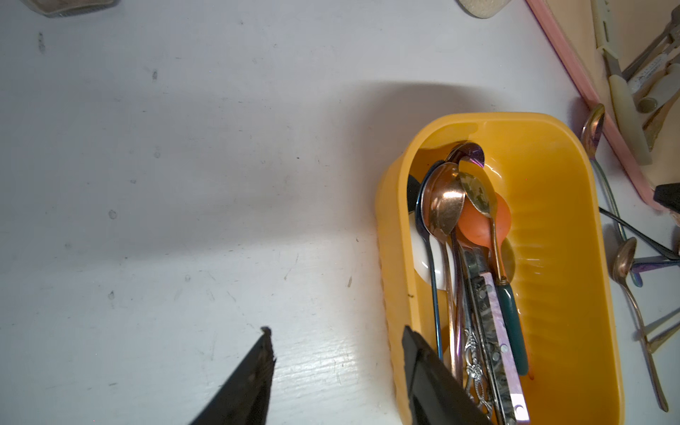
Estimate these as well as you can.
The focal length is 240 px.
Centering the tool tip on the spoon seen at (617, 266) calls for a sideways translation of 31.5 cm right.
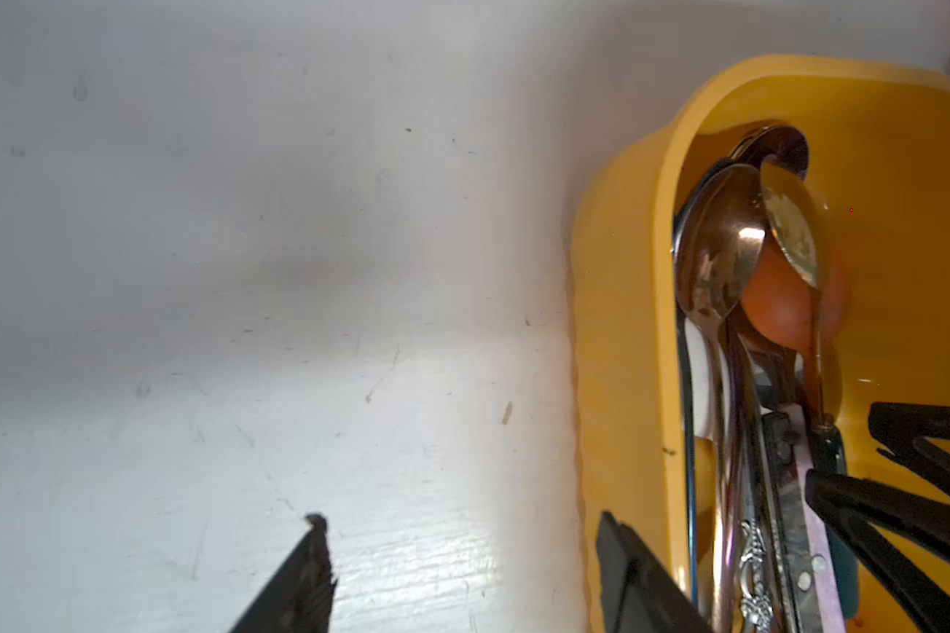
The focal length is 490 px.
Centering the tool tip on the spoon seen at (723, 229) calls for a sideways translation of 8.8 cm right.
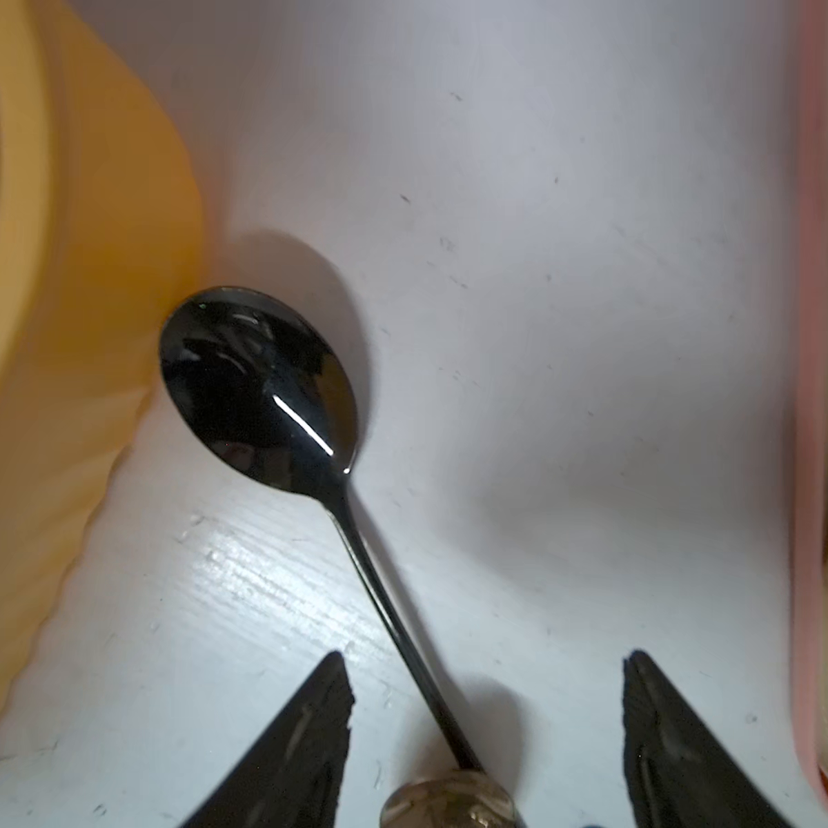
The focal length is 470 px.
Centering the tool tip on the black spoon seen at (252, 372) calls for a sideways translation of 5.3 cm left.
